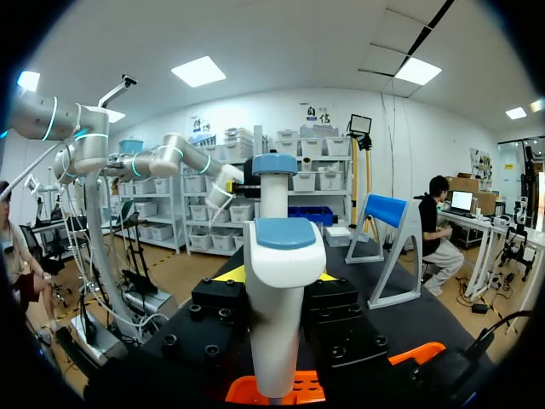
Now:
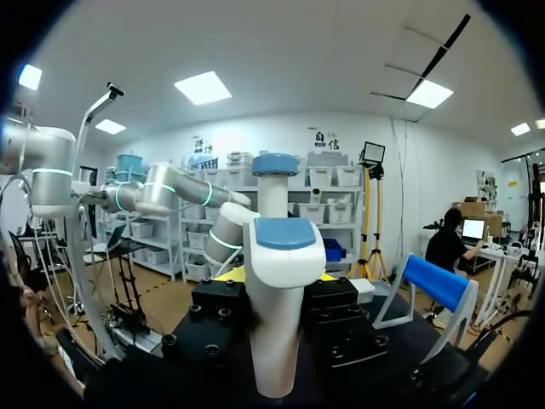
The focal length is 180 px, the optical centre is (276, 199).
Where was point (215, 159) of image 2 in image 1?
[213, 137]
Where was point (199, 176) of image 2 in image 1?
[199, 152]
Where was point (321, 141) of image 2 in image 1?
[312, 115]
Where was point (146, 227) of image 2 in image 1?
[151, 206]
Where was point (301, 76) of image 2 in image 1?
[290, 56]
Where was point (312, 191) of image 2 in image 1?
[303, 159]
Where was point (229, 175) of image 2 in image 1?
[227, 149]
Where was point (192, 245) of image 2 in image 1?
[195, 218]
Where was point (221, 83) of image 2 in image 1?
[216, 66]
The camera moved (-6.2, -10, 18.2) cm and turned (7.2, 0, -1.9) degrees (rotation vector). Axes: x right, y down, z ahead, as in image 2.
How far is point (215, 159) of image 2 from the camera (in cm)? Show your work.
Same point in image 1: (213, 137)
Lens distortion: small
Corrected for the turn = (213, 137) rotated by (-7.2, 0, 1.9) degrees = (217, 159)
Shift in x = 217 − 215 = 2 px, too small to triangulate
Depth by eye ≈ 274.2 cm
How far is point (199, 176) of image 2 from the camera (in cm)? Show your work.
Same point in image 1: (199, 152)
Lens distortion: too large to triangulate
Depth by eye ≈ 222.4 cm
